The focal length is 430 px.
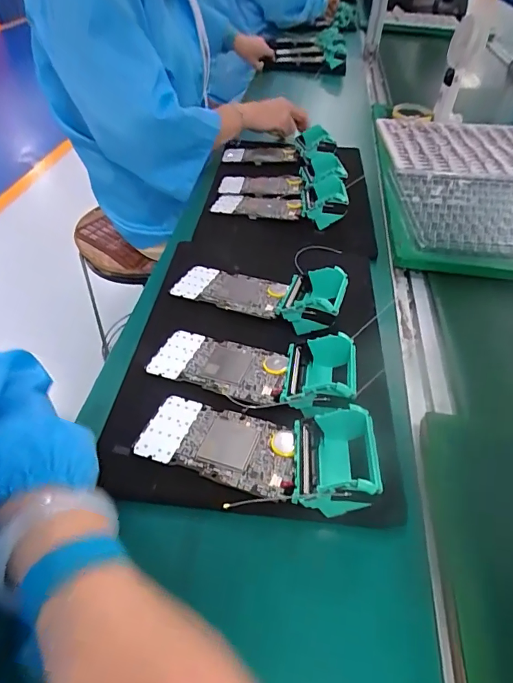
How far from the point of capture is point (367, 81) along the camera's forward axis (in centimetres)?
138.2

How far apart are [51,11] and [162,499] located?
2.359 feet

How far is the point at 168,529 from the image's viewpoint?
323 mm

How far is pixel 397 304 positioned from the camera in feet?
1.658

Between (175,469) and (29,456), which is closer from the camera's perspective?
(29,456)

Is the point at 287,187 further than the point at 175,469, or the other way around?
the point at 287,187

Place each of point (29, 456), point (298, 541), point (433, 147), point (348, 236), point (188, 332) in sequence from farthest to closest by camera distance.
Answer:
point (433, 147), point (348, 236), point (188, 332), point (298, 541), point (29, 456)

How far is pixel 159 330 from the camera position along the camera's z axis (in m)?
0.452

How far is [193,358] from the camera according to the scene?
42.0 centimetres

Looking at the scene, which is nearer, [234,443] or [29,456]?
[29,456]

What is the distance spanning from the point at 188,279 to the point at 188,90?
43.5 centimetres

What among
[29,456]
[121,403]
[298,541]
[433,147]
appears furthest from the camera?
[433,147]

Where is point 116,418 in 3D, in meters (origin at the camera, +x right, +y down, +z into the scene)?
(-0.122, 0.067, 0.376)

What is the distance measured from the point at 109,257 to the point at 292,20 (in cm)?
195.8

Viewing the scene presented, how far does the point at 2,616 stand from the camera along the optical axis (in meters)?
0.229

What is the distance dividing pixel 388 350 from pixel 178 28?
69.1 cm

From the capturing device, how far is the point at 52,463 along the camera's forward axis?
258 millimetres

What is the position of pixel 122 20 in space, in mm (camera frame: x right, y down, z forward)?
(-193, -461, 615)

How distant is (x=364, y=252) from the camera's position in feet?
1.819

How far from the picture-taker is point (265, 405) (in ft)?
1.222

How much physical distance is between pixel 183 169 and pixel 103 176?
0.206m

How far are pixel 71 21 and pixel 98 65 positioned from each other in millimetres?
61

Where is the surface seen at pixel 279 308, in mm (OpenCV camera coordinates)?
(24, -34, 440)
